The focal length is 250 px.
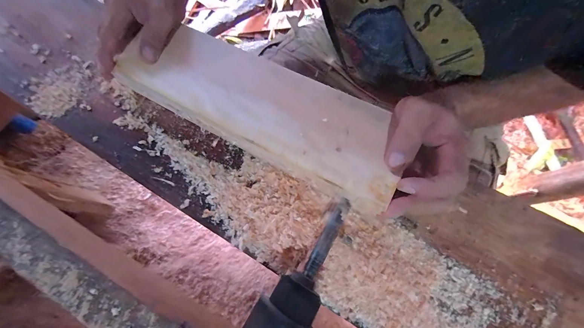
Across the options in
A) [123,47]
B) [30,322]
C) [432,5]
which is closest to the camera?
[432,5]

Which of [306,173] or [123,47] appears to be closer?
[306,173]

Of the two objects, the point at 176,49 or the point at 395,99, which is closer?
the point at 176,49

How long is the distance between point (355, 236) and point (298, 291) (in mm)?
88

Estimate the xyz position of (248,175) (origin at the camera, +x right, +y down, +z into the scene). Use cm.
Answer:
(-5.7, 1.5, 33.0)

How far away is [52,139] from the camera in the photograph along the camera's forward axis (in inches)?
35.23

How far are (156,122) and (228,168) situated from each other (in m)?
0.128

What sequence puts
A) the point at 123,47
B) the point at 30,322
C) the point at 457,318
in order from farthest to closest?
the point at 30,322, the point at 123,47, the point at 457,318

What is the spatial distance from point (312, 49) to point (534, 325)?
1.675ft

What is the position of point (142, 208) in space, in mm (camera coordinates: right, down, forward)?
(-519, 156, 870)

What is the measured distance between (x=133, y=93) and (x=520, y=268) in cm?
55.1

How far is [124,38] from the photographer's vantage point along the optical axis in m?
0.322

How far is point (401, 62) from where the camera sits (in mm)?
338

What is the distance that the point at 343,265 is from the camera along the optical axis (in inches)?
10.72

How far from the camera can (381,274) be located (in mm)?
272

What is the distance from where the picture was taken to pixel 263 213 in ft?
0.987

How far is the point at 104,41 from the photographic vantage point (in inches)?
12.31

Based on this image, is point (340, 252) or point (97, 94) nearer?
point (340, 252)

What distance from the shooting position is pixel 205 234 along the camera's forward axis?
0.834m

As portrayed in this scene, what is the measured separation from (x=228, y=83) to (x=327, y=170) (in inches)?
6.52

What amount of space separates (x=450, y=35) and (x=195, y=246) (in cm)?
82.0

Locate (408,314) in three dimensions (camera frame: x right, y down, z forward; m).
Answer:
(0.127, 0.164, 0.273)

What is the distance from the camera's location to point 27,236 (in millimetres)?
291
